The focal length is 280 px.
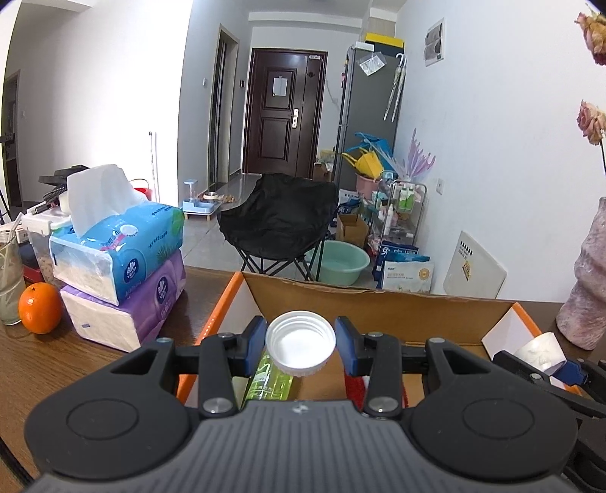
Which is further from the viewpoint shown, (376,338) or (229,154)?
(229,154)

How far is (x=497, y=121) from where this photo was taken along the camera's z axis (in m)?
0.94

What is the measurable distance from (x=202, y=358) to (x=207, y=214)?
2610mm

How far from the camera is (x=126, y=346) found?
0.784ft

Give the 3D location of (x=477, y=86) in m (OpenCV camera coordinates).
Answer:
(0.909, -0.858, 1.063)

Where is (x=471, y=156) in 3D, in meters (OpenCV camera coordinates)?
(0.867, -0.492, 1.200)

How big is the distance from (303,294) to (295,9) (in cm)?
446.7

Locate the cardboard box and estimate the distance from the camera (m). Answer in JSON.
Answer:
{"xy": [378, 306], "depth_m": 0.288}

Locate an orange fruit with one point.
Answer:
[41, 308]

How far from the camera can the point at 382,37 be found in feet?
7.33

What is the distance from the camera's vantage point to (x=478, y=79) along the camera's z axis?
1.04 meters

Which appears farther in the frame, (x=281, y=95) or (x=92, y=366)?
(x=281, y=95)

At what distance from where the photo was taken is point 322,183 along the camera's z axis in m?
1.49

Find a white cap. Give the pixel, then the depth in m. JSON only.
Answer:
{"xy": [300, 345], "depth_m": 0.137}

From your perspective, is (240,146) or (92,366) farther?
(240,146)

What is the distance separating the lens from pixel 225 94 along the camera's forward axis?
3.31 meters

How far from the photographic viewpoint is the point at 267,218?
5.131ft

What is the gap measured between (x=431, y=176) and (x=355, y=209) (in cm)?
91.4

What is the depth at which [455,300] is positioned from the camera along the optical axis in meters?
0.28

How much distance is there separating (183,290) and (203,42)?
294.3 centimetres
